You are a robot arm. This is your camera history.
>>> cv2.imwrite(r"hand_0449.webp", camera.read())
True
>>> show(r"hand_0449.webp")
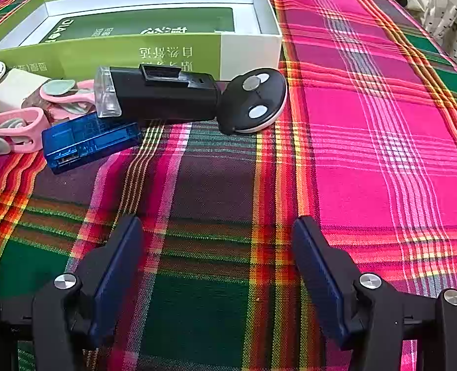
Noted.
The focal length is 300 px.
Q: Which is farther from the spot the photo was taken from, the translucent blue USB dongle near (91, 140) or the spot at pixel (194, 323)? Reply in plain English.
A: The translucent blue USB dongle near (91, 140) is farther.
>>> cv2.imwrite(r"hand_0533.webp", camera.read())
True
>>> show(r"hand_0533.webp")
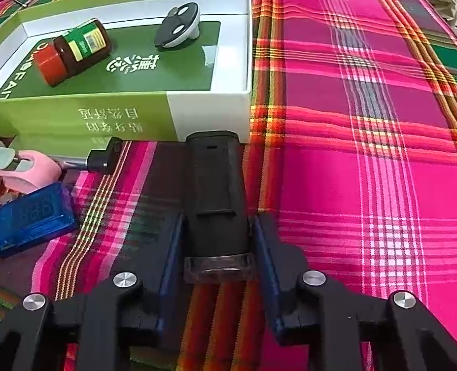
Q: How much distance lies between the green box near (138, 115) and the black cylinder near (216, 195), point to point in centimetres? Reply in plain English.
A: ~5.8 centimetres
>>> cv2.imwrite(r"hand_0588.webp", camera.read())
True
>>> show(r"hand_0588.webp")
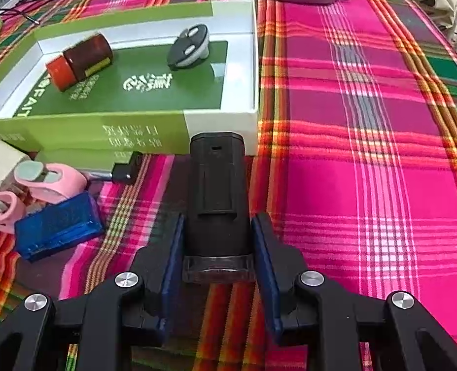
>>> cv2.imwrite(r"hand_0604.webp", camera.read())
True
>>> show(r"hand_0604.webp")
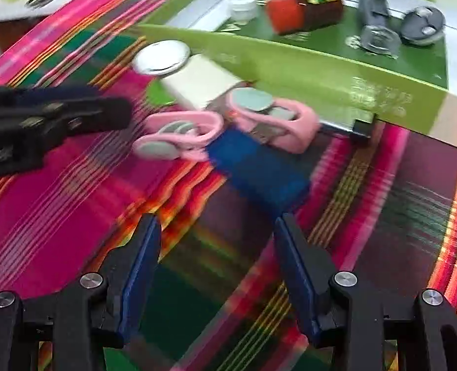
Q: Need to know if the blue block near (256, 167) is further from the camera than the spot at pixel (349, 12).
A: No.
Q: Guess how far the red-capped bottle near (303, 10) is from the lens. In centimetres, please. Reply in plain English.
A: Estimated at 18.7 centimetres.
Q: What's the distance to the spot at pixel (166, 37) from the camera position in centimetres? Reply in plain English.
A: Roughly 18.6 centimetres.
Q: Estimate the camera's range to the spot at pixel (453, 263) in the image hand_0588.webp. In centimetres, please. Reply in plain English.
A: About 12.6 centimetres from the camera.
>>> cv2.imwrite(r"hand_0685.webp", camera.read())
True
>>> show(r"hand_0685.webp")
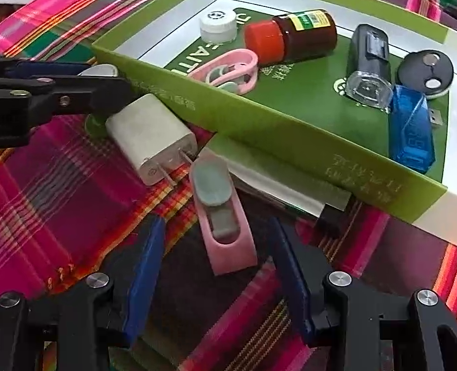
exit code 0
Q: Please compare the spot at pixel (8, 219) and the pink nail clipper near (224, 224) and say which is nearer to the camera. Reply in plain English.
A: It looks like the pink nail clipper near (224, 224) is nearer.
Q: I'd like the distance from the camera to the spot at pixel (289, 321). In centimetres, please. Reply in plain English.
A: I'd estimate 11.3 centimetres.
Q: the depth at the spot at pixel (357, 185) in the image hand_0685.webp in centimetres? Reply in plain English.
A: About 12.6 centimetres.
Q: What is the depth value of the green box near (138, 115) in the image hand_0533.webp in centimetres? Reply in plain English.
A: Estimated at 14.2 centimetres.
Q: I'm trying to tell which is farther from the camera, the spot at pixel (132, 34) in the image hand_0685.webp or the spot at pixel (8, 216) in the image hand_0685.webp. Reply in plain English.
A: My answer is the spot at pixel (132, 34) in the image hand_0685.webp.
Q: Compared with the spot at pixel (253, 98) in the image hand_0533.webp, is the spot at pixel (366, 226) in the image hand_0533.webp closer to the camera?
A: Yes.
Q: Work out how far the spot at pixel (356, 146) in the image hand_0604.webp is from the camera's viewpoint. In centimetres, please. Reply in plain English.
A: It's roughly 15.1 centimetres from the lens.
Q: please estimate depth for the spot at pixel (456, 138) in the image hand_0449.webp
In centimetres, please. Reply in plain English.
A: 16.9 centimetres.
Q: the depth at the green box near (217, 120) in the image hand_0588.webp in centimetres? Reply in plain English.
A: Roughly 15.3 centimetres.
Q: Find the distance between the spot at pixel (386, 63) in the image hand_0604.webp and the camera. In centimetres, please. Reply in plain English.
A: Around 17.6 centimetres.
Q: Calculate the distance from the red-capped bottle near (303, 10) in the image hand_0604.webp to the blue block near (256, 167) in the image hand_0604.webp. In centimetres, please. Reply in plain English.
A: 13.3 centimetres
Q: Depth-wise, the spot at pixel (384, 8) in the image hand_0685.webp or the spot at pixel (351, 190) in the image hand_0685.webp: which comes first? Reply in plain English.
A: That's the spot at pixel (351, 190) in the image hand_0685.webp.
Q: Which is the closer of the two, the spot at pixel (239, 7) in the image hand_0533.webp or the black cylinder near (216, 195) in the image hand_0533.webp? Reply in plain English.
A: The black cylinder near (216, 195) in the image hand_0533.webp is the nearer one.
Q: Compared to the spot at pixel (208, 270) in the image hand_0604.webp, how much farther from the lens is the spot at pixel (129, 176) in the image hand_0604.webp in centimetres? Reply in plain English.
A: 3.5 centimetres behind.
